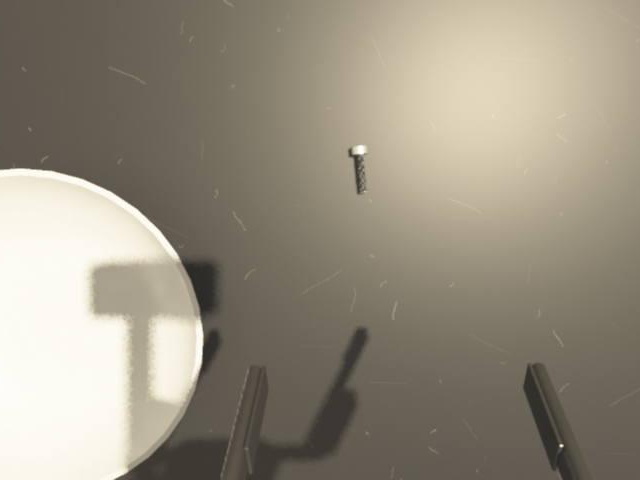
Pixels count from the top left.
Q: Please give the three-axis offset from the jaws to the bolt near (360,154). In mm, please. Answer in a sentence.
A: The bolt near (360,154) is 10 mm left, 5 mm up and 165 mm forward.
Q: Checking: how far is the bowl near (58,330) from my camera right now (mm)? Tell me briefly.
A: Roughly 303 mm from the viewpoint.
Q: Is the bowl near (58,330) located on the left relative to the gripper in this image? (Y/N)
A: Y
